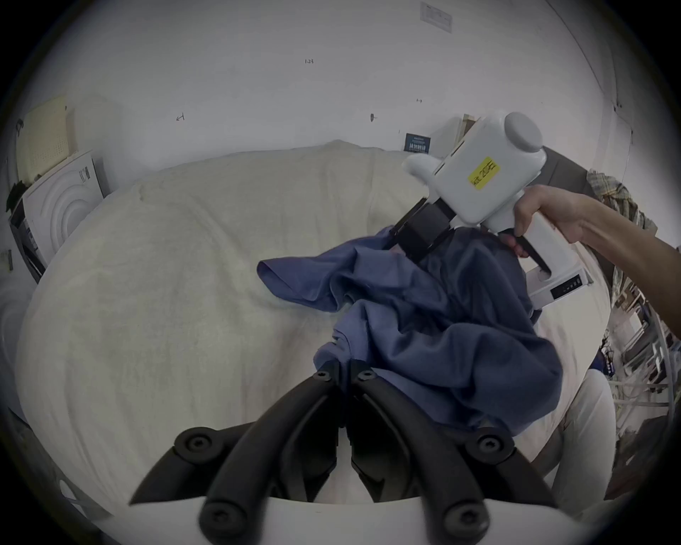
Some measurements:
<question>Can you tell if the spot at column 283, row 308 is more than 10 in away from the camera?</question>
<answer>no</answer>
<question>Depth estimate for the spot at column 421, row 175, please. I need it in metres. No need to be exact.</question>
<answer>Roughly 0.19 m from the viewpoint.</answer>
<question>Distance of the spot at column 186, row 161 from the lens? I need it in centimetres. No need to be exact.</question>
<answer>It's 74 cm away.</answer>
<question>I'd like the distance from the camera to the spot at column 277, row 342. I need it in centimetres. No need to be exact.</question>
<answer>Maybe 17 cm.</answer>
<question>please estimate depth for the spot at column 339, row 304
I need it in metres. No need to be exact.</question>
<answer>Its depth is about 0.20 m.</answer>
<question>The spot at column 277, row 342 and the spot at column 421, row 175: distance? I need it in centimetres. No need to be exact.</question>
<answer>Looks like 22 cm.</answer>
